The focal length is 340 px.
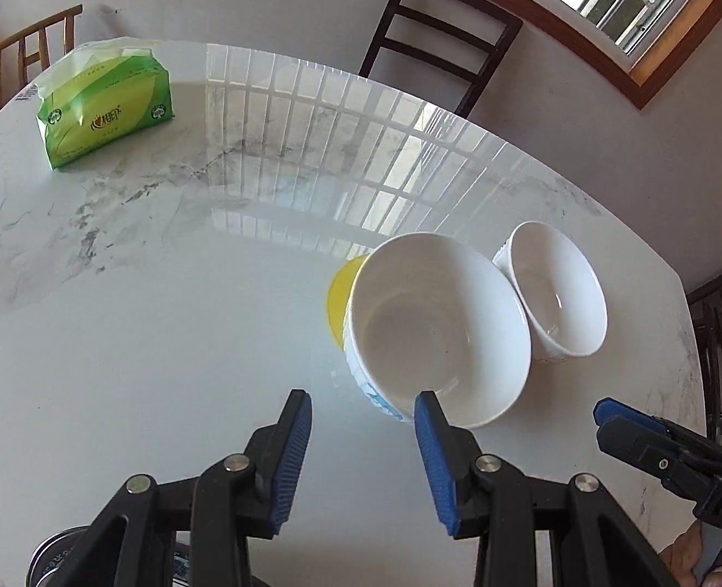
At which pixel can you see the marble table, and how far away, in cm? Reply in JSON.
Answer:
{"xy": [121, 314], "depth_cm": 17.7}

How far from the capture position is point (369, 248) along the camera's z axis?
10.07 inches

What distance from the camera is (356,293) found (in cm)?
17.0

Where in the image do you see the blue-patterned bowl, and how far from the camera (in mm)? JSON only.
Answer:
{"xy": [436, 328], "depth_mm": 221}

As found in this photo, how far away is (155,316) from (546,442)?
12.03 inches

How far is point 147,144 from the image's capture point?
0.24 m

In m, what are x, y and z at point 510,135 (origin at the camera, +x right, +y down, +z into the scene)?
(0.485, -0.520, 0.939)

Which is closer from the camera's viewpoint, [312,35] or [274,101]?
[274,101]

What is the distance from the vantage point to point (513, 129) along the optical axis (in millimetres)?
916

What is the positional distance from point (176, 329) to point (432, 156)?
29.7 centimetres

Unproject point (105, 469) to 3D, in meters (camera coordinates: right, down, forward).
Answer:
(-0.150, 0.100, 0.134)

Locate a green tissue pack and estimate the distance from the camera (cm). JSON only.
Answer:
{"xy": [104, 111], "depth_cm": 19.3}

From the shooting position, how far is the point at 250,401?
0.18 meters

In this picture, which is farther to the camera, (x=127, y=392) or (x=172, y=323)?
(x=172, y=323)

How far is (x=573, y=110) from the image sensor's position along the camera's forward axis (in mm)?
792

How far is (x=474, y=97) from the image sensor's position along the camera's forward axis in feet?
2.67

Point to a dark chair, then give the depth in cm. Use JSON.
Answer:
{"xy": [439, 39], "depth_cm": 71.0}

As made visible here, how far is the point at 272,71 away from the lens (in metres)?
0.34

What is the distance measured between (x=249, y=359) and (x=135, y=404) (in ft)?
0.26

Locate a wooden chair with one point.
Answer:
[33,50]

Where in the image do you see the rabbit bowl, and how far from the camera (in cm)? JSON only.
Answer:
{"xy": [560, 295], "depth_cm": 26.8}

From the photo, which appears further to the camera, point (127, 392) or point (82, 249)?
point (82, 249)

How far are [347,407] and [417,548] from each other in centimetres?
10.5
